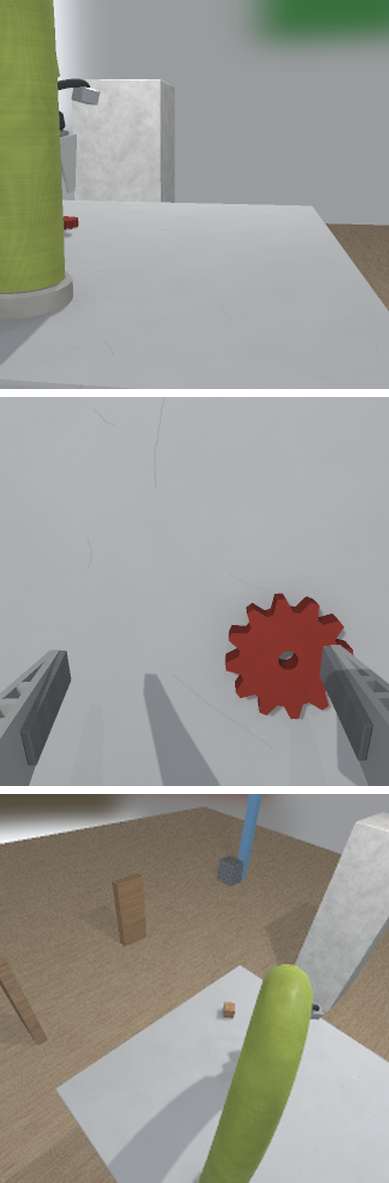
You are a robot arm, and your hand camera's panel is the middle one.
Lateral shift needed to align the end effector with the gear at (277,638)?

right: 3.5 centimetres

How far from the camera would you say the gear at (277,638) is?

roughly 18.3 centimetres

